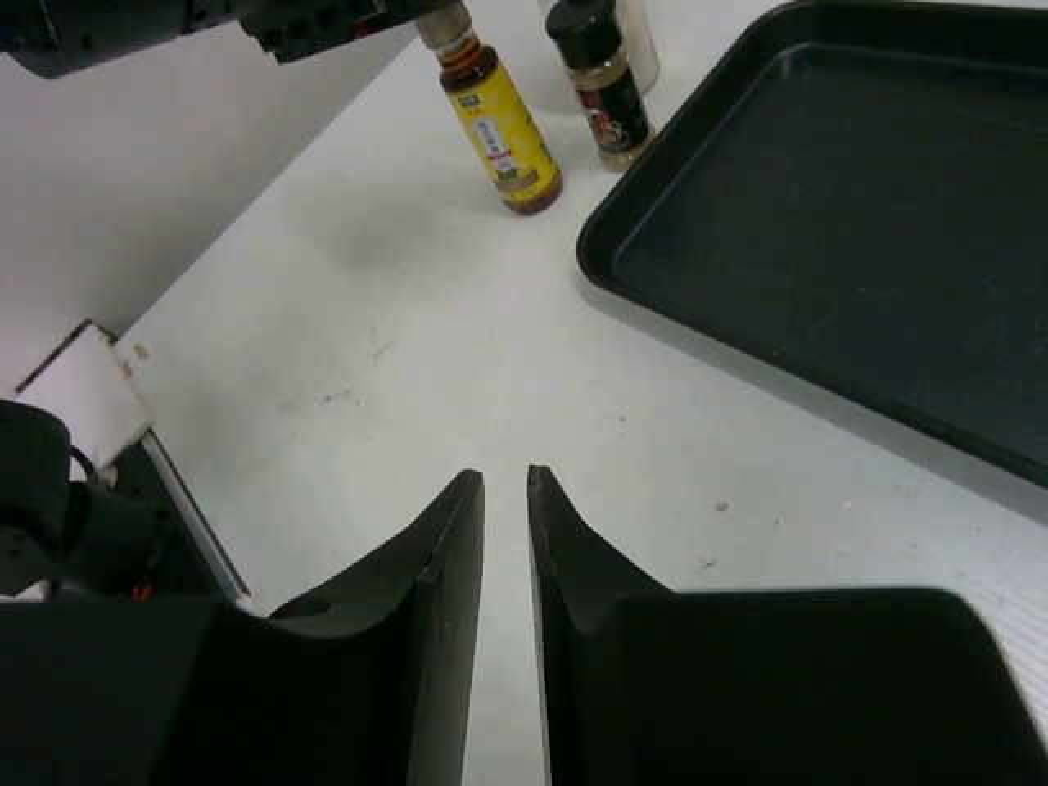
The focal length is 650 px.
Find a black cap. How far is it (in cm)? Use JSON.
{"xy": [583, 28], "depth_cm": 34.5}
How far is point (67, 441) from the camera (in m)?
0.372
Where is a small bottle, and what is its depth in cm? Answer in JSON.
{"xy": [493, 113], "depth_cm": 38.0}
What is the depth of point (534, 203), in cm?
43.5
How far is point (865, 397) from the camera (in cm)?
27.6
